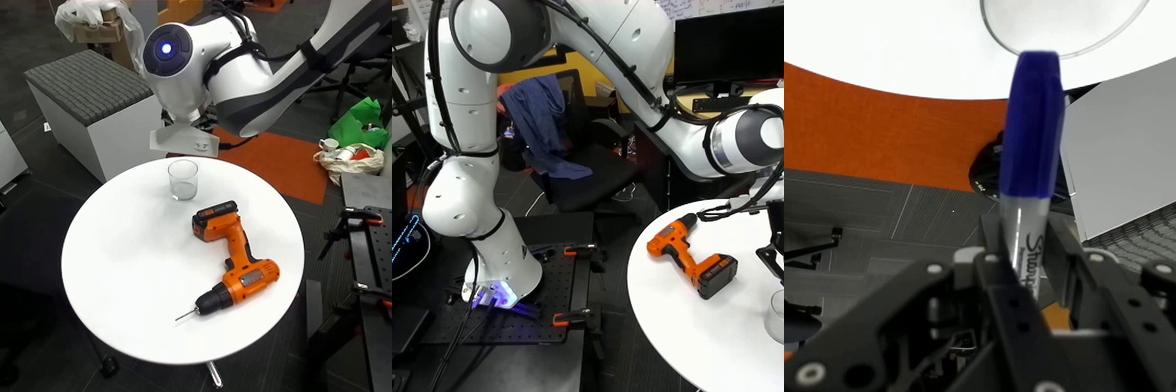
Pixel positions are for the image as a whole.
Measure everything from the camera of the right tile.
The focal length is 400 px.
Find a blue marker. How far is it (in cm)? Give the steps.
Location: (1023, 164)
Endpoints: (1000, 170), (1056, 177)
Span in the image = sqrt((1056 - 1000)**2 + (177 - 170)**2) = 56 px
True span ~ 1.9 cm
Depth = focal length * true span / span in the image = 400 * 1.9 / 56 = 13.6 cm
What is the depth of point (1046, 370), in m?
0.074
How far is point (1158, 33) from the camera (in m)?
0.318
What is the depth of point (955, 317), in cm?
12.2
